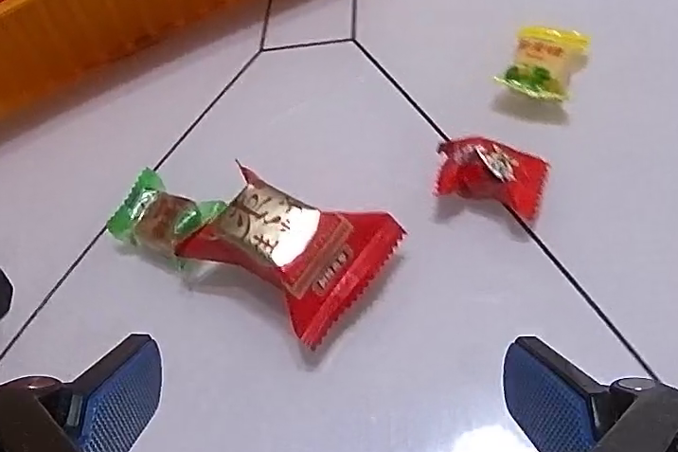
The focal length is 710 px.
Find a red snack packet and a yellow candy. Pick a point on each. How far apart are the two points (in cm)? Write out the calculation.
Red snack packet: at (314, 256), depth ≈ 22.2 cm
Yellow candy: at (546, 59), depth ≈ 27.4 cm
Gap across the image ≈ 11.7 cm
Depth gap = 27.4 − 22.2 = 5.2 cm
Distance = √(gap across the image² + depth gap²) = √(11.7² + 5.2²) = 12.8 cm
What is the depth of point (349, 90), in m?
0.30
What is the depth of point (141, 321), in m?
0.25
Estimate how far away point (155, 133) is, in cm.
31.3
